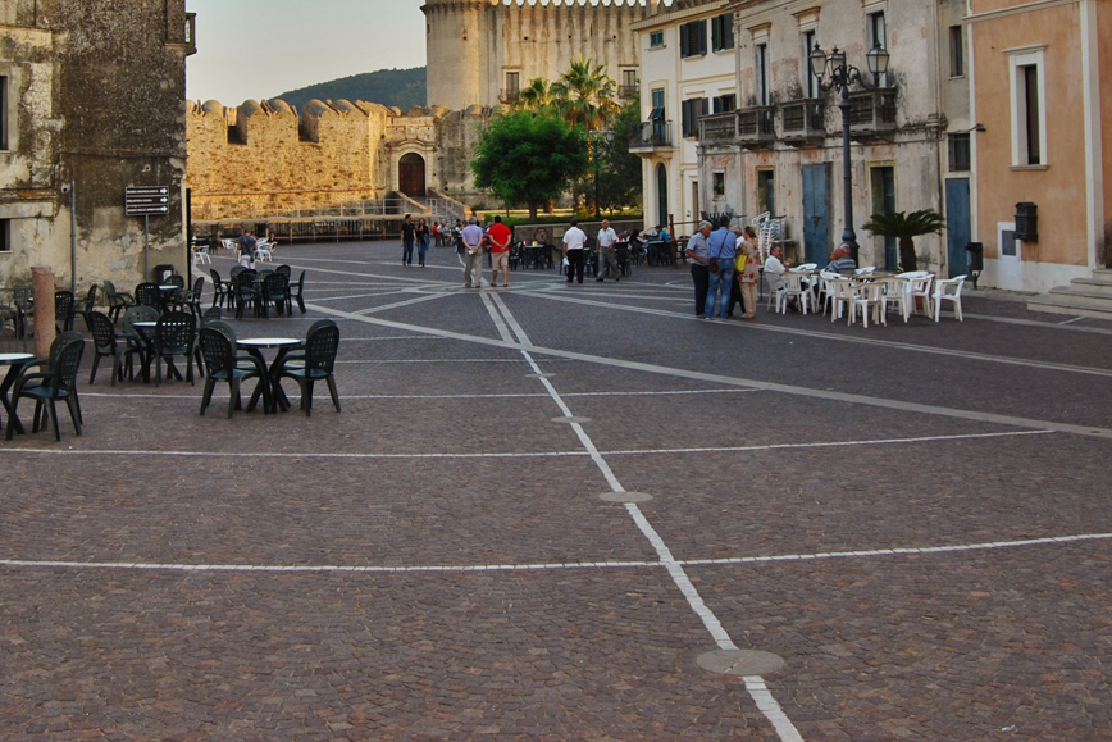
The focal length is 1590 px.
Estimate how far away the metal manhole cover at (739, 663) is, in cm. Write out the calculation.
Edges: (695, 662), (784, 662)
True size ≈ 37.8 cm
Apparent size = 784 - 695 = 89 px
Distance from the camera = focal length · true size / apparent size = 1590 · 37.8 / 89 = 675.3 cm
